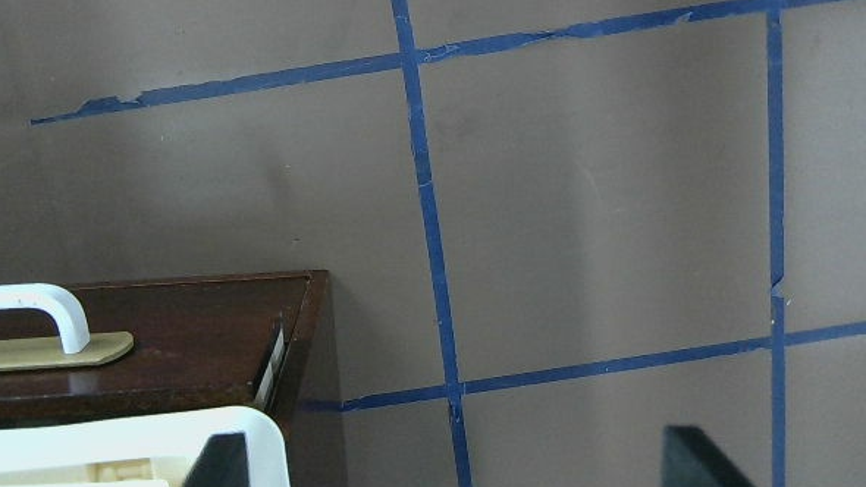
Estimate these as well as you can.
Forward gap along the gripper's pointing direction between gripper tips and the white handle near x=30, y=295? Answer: 7.1 in
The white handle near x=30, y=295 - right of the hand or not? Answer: no
